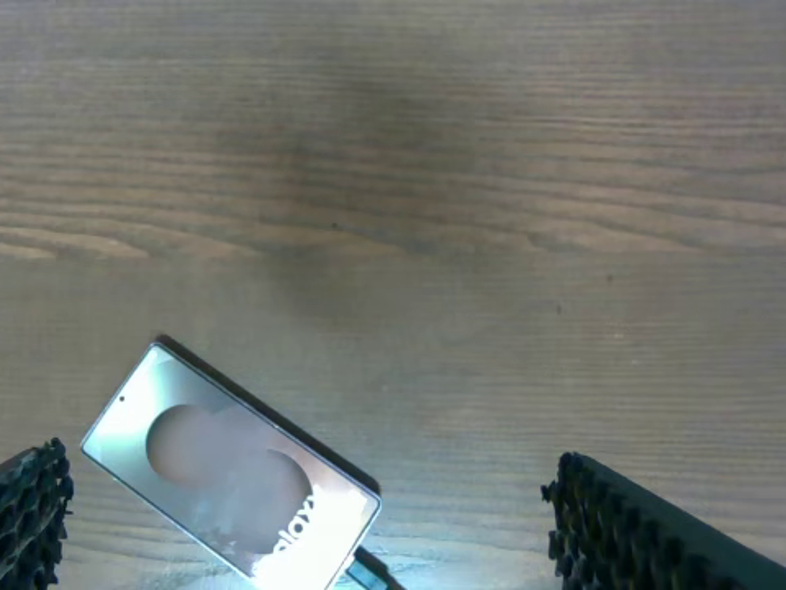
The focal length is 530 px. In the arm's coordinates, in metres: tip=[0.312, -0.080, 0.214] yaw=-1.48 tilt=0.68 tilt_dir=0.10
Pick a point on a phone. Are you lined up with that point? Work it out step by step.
Phone: pixel (269, 499)
Where the gripper would land, going straight down: (322, 437)
Gap right in the picture ≈ -0.029 m
Gap up in the picture ≈ -0.033 m
Picture right, in the arm's axes = (cos(yaw), sin(yaw)) = (cos(-1.48), sin(-1.48)) = (0.091, -0.996)
Picture up, in the arm's axes = (-sin(yaw), cos(yaw)) = (0.996, 0.091)
Move = gap right · picture right + gap up · picture up = -0.029 · (0.091, -0.996) + (-0.033) · (0.996, 0.091) = (-0.036, 0.026) m
Target = tip + move = (0.312, -0.080) + (-0.036, 0.026) = (0.276, -0.054) m
Distance to move = √((-0.036)² + 0.026²) = 0.044 m
Lined up (within 0.02 m)? 0.044 ≥ 0.02, so no
